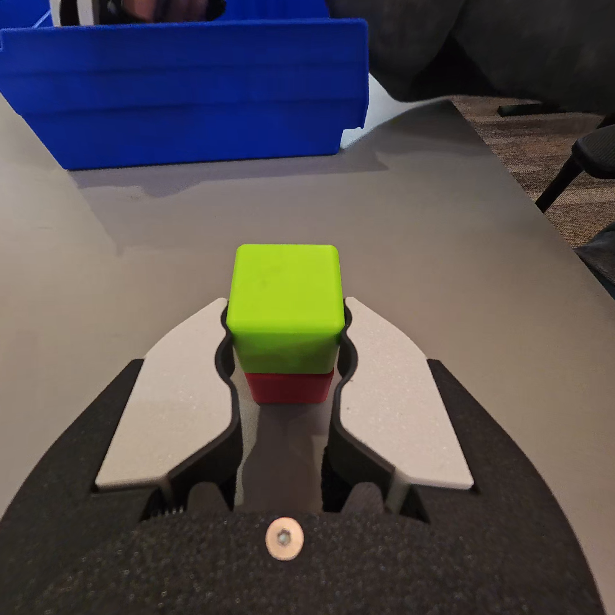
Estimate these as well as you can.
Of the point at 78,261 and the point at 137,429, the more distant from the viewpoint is the point at 78,261.
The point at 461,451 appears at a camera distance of 2.6 in.
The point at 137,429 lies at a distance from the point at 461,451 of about 2.8 in.
